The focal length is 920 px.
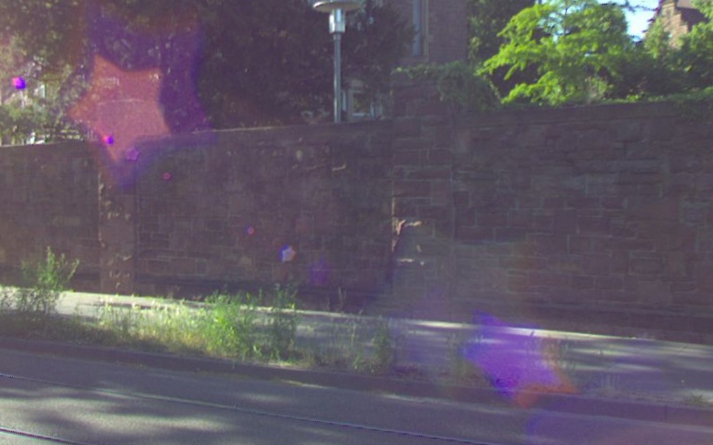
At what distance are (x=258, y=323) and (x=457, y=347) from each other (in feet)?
6.14

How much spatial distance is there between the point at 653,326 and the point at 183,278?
599 cm

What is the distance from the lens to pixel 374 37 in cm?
1960

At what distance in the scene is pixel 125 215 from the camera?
12.9 m

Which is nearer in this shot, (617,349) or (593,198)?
(617,349)

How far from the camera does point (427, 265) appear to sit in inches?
421

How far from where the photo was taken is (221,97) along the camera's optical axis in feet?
62.2

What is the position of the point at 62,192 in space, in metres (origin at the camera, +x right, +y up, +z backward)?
(-4.56, 0.45, -13.68)

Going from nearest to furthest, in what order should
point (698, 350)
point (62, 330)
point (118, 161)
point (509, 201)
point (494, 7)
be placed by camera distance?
point (698, 350) < point (62, 330) < point (509, 201) < point (118, 161) < point (494, 7)

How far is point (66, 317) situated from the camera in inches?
416

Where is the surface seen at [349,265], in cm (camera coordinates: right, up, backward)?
(-12, -51, -1131)

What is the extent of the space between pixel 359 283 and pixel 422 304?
0.86 meters

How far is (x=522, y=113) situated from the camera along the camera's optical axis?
1021cm

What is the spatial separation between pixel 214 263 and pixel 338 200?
6.81 feet

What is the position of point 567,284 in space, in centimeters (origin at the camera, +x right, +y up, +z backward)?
(213, -62, -1008)

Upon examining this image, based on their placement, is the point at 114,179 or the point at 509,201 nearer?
the point at 509,201

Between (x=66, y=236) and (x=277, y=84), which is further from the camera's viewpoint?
(x=277, y=84)

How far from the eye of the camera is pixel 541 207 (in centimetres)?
1020

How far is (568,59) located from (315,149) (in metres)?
36.5

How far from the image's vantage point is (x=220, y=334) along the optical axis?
8.68m

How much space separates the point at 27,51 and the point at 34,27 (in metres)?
1.76

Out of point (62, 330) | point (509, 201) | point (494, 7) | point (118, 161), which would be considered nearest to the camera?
point (62, 330)

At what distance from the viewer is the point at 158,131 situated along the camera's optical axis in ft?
43.6
